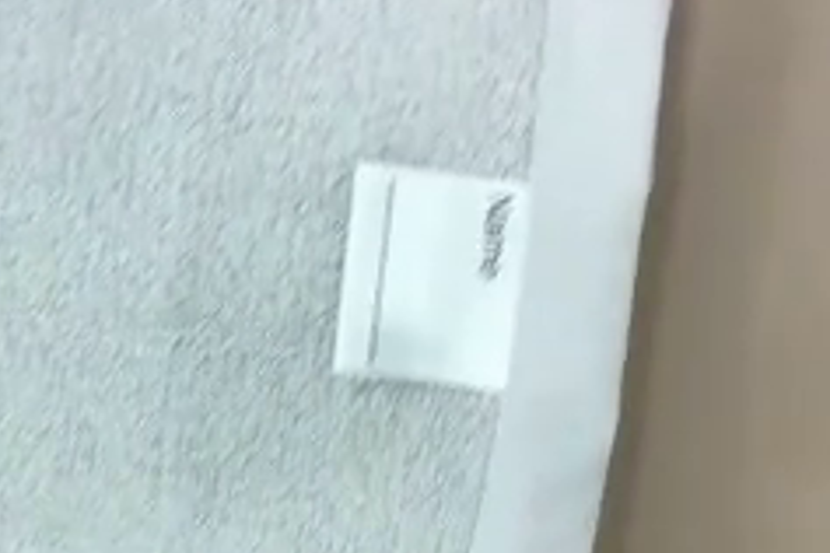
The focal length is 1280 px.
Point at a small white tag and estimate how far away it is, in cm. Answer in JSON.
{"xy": [439, 239], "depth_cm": 18.8}
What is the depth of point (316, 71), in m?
0.19
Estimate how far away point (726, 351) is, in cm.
18.0
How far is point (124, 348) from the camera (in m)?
0.21
